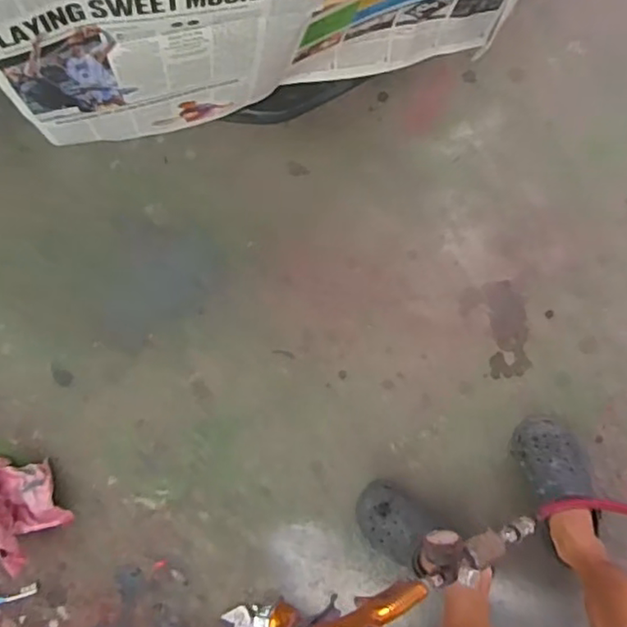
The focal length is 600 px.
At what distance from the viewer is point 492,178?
1.052 metres

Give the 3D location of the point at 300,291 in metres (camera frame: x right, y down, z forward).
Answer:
(-0.024, -0.039, 1.098)

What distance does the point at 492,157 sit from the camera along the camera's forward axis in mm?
1046

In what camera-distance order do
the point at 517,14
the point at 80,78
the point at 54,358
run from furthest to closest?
the point at 54,358 → the point at 517,14 → the point at 80,78

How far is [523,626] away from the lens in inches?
46.44

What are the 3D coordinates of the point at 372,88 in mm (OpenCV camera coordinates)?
(101, -390, 1059)

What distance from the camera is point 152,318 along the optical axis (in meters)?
1.108

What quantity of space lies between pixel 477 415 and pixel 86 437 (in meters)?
0.744

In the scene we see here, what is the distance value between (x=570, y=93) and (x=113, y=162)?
2.633 feet

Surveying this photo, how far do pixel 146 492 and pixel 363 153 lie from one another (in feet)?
2.502

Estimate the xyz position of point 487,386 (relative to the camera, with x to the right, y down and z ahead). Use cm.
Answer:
(31.5, 13.4, 110.1)

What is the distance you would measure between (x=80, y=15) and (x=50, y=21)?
0.025 m

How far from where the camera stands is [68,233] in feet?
3.630

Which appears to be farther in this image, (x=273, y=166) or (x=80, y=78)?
(x=273, y=166)

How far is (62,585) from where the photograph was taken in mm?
1220

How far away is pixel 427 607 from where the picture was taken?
117.7 cm

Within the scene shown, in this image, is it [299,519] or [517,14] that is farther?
[299,519]

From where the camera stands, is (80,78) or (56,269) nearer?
(80,78)

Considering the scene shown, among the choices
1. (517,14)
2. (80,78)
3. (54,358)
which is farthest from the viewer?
(54,358)

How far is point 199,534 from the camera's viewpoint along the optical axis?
117.1 centimetres

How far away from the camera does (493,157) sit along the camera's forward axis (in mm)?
1045

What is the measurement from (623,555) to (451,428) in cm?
39.8

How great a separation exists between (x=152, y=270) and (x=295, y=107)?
404 mm
